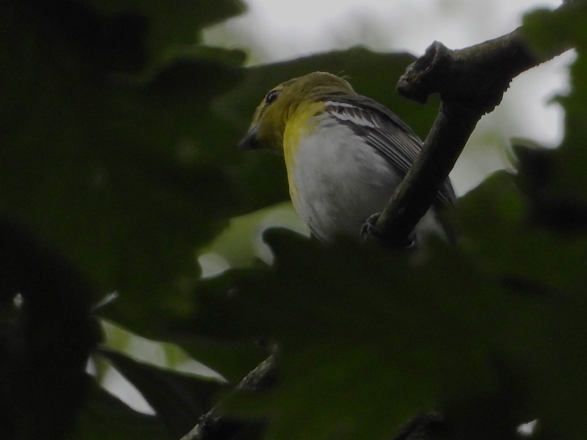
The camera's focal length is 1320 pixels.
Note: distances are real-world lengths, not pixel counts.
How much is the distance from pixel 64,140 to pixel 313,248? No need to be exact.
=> 6 centimeters.
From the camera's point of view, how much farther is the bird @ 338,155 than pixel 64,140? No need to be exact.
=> 24 centimeters.
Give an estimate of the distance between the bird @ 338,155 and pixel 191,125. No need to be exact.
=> 23 centimeters.
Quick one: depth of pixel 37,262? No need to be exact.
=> 24 centimeters.
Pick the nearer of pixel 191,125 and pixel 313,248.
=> Pixel 313,248.
